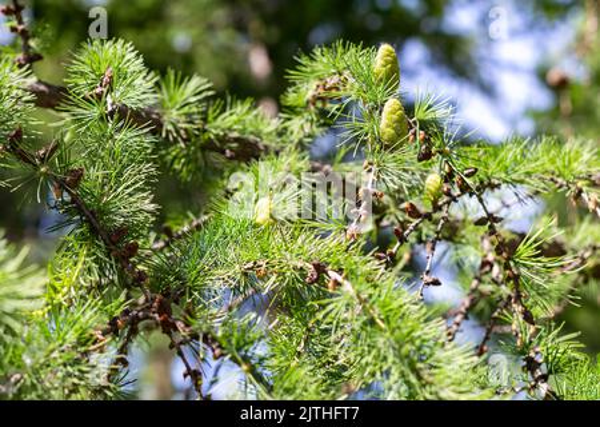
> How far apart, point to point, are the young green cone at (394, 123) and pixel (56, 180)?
Estimated: 209 millimetres.
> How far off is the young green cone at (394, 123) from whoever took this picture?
Depth: 644 millimetres.
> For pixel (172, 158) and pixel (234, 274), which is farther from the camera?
Pixel (172, 158) is more distant.
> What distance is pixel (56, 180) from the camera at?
It's 631 millimetres away.
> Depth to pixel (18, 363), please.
That's 533 millimetres.
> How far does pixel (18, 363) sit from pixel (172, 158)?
Best guess: 324 millimetres.
